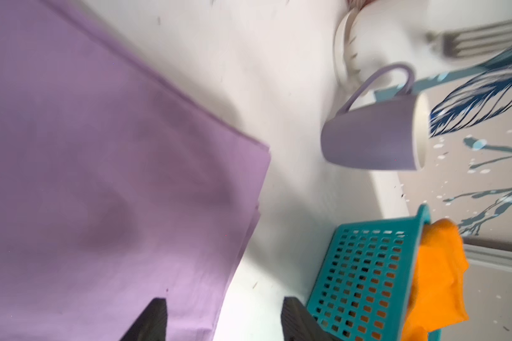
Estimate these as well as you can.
Camera view: the lilac pants seen at [57, 164] left or right of the gripper?
Left.
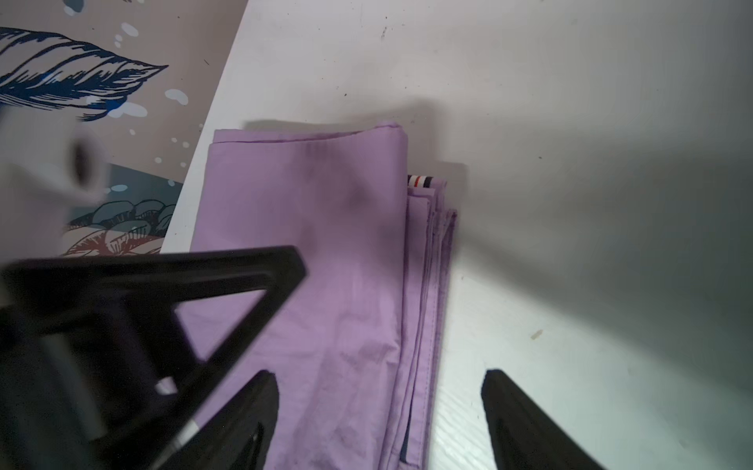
Camera view: the small striped tag seen at [419, 181] left or right of the gripper?
Right.
